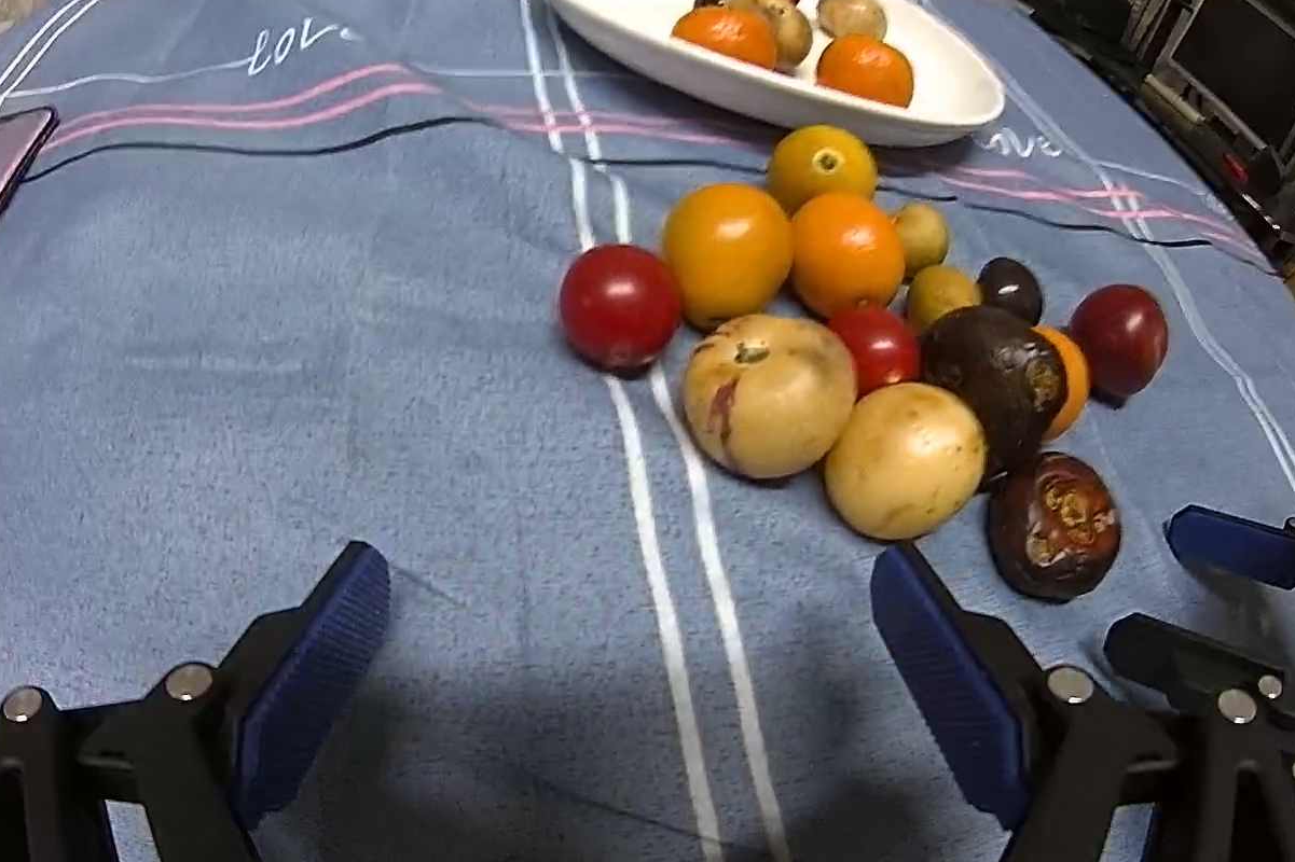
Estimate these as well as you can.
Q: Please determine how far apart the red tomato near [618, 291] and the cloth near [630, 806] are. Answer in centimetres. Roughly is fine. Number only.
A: 11
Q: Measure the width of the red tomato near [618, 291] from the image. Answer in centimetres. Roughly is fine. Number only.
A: 3
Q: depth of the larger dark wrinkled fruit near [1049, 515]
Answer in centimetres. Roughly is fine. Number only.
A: 14
